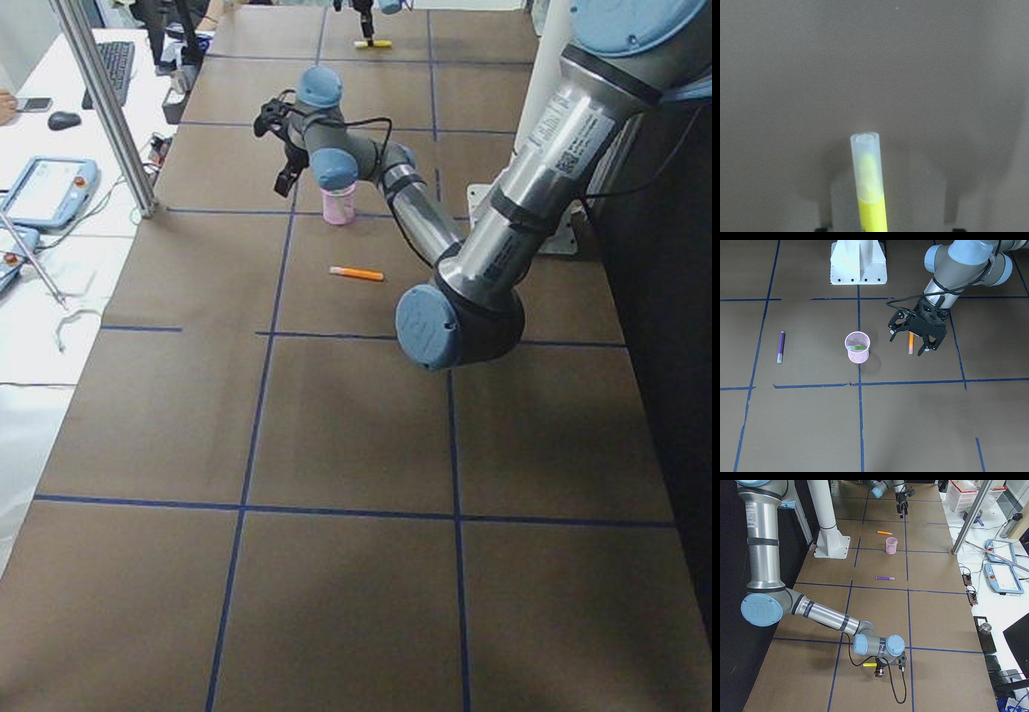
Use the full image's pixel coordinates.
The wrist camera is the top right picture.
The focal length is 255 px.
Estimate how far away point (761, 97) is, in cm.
14.0
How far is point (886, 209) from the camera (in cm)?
15.9
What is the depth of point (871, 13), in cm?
13.2
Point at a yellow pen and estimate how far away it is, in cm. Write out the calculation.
Pixel: (869, 184)
Edges: (855, 184), (882, 181)
Apparent span = sqrt((882 - 855)^2 + (184 - 181)^2) = 27 px
True span: about 1.6 cm
Distance from the camera = focal length * true span / apparent span = 255 * 1.6 / 27 = 15.1 cm
